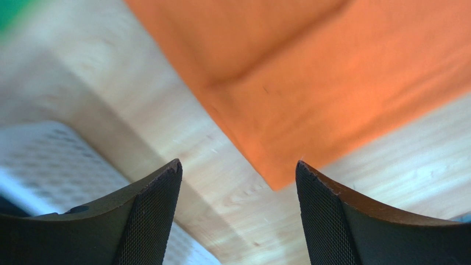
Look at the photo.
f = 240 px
1. For alignment with the basket at pixel 49,160, what lateral step should the arm take? (in centimeters)
15.4 centimeters to the left
2. If the hand keeps moving straight where it points, how far until the fingertips are level with the basket at pixel 49,160? (in centimeters)
2.5 centimeters
